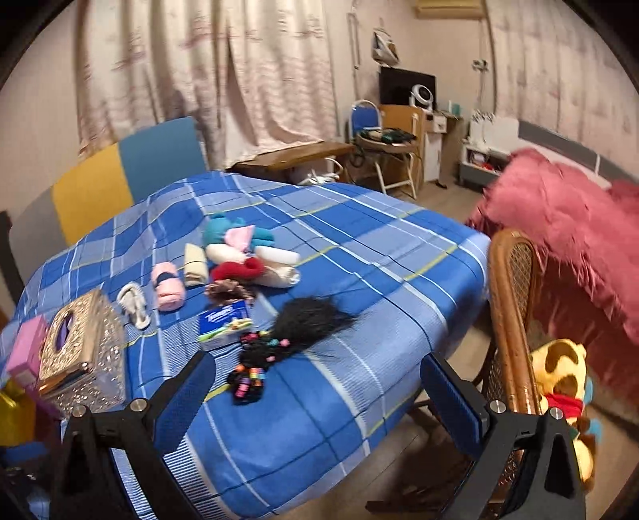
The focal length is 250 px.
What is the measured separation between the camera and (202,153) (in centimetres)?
94.1

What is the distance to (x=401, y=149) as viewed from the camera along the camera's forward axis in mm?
1481

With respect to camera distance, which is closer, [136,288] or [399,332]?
[399,332]

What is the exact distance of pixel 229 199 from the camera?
2.121 ft

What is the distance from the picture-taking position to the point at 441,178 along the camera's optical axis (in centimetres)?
218.8

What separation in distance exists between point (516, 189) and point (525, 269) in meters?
0.611

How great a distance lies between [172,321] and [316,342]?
0.761 feet

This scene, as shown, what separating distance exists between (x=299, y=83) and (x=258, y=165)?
680 mm

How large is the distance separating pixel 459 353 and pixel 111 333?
995 millimetres

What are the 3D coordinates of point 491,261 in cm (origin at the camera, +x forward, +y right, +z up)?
(22.6, 19.5, 2.0)

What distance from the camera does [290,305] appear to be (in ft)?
0.956

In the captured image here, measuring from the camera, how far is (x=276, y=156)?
108.7 cm

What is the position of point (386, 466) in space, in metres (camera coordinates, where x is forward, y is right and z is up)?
(0.546, 0.201, -0.547)

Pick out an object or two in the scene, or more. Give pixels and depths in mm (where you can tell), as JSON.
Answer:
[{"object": "cream roll", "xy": [195, 264], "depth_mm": 403}, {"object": "blue plaid cloth", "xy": [360, 256], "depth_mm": 419}, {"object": "tissue packet", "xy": [224, 320], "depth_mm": 291}, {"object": "pink roll", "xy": [168, 286], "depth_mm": 347}, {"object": "pink box", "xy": [26, 348]}, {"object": "yellow plush toy", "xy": [563, 380]}]

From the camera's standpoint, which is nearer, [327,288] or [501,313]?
[501,313]

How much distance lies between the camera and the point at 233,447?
7.47 inches

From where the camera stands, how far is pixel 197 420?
0.210m

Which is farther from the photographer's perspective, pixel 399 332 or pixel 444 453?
pixel 444 453
